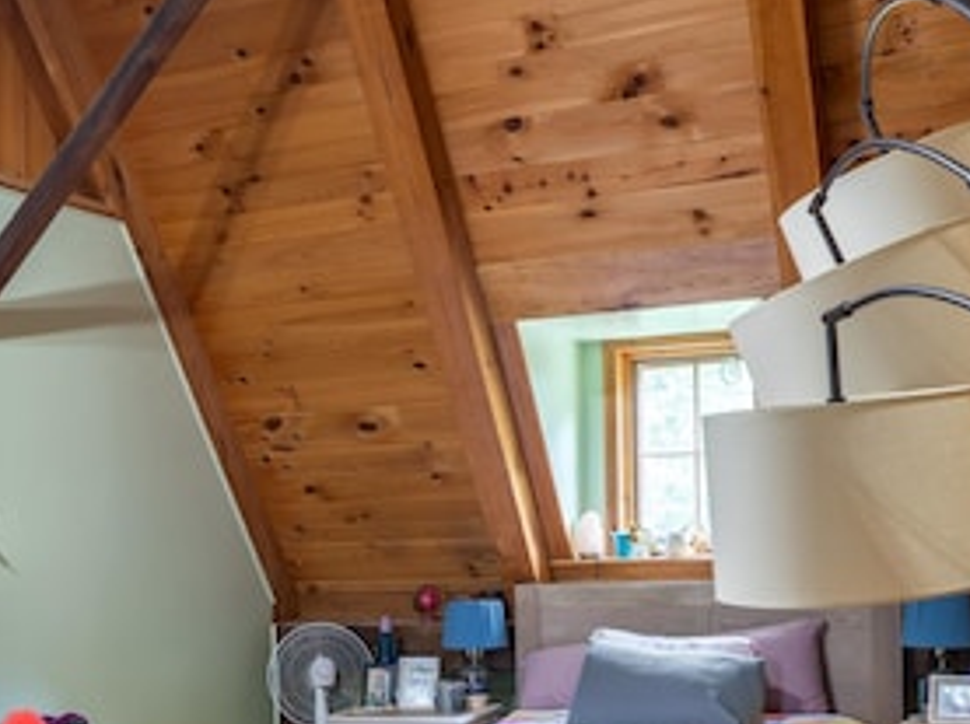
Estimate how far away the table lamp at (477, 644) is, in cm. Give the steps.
Edges: (476, 595), (476, 693)
Physical span ~ 36.6 cm
Apparent span = 693 - 595 = 98 px
Focal length ~ 1470 px
Distance = focal length * physical span / apparent span = 1470 * 36.6 / 98 = 549.0 cm
